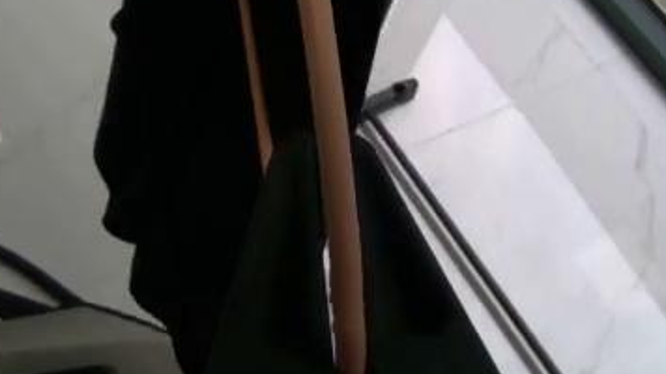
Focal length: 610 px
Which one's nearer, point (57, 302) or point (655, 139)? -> The closer one is point (57, 302).
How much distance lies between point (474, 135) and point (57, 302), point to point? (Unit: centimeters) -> Estimated: 86 centimeters.
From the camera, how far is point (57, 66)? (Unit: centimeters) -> About 113 centimeters.
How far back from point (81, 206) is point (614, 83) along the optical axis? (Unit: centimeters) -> 35 centimeters farther.
